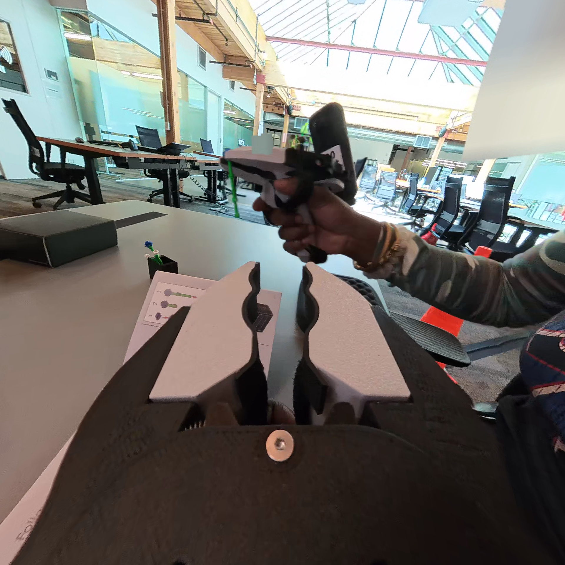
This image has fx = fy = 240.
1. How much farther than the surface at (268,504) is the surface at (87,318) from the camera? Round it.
22 cm
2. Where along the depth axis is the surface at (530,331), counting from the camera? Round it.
181 cm
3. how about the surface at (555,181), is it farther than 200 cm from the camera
yes
